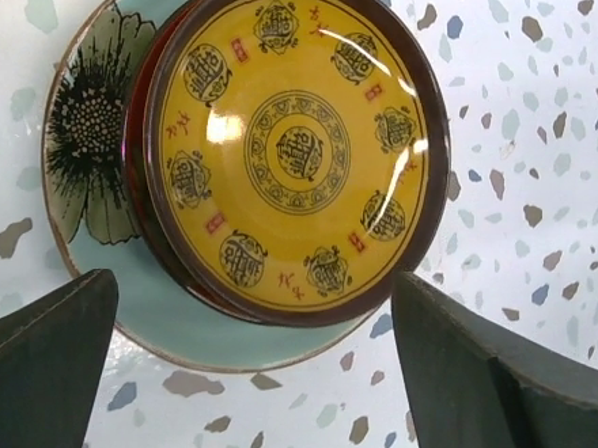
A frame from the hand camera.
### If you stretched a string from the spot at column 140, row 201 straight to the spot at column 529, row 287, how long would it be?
Measured point to point, the spot at column 140, row 201 and the spot at column 529, row 287 are 28.1 cm apart.

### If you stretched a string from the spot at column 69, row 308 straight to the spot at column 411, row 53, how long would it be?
Measured point to point, the spot at column 69, row 308 and the spot at column 411, row 53 are 19.8 cm apart.

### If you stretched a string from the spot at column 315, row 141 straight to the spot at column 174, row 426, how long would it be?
Measured point to point, the spot at column 315, row 141 and the spot at column 174, row 426 are 15.3 cm apart.

